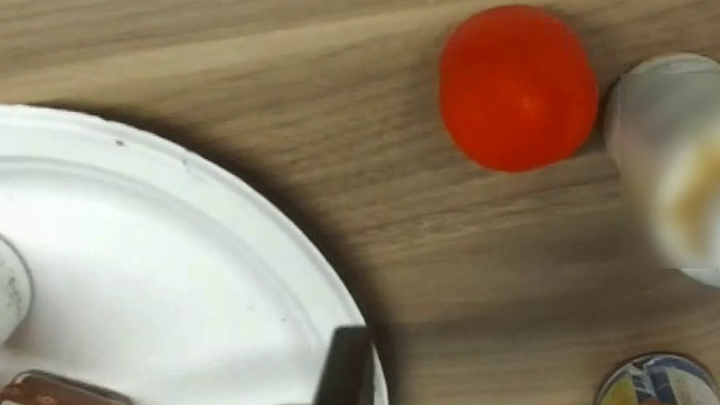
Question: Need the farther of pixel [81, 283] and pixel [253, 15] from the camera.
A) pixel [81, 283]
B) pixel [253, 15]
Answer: A

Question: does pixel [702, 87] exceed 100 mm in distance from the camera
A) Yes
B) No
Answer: A

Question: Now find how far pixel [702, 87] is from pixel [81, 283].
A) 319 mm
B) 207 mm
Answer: B

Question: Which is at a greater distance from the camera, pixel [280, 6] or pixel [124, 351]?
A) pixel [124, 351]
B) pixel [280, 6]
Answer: A

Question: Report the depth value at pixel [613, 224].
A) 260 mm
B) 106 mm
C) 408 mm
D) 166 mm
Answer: A

